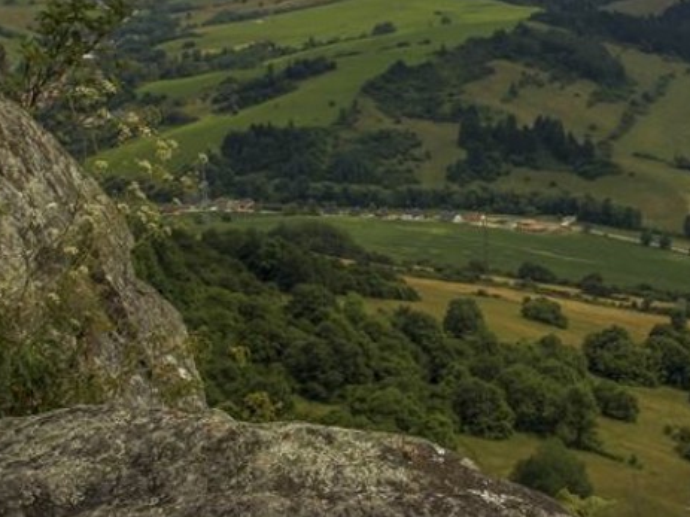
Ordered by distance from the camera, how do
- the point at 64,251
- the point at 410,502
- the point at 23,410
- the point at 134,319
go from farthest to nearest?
the point at 134,319 → the point at 64,251 → the point at 23,410 → the point at 410,502

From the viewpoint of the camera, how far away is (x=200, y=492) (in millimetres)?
7860

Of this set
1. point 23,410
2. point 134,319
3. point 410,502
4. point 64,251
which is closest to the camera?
point 410,502

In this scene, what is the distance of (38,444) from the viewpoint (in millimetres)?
8968

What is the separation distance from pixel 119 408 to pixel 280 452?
7.16ft

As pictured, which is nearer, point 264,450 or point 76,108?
point 264,450

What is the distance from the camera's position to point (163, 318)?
21.1 m

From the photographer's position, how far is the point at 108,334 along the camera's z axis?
15707 millimetres

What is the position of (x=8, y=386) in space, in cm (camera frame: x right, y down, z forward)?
(-394, 149, 1199)

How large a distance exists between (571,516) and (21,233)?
12.2m

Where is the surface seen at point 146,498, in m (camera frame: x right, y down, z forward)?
(-1.54, 1.87, 7.99)

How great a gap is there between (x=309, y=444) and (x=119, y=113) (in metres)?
10.9

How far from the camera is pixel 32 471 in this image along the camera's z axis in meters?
8.45

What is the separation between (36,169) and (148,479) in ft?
40.2

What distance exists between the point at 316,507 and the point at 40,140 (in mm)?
14632

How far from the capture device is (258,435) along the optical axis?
8376mm

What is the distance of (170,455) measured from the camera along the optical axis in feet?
27.6

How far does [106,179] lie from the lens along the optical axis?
20234mm

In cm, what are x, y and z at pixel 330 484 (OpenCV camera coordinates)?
(-10, 169, 755)

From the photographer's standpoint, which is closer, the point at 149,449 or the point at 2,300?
the point at 149,449

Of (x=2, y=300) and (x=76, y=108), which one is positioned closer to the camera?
(x=2, y=300)

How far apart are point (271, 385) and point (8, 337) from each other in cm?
5778

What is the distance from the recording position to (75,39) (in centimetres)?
1950
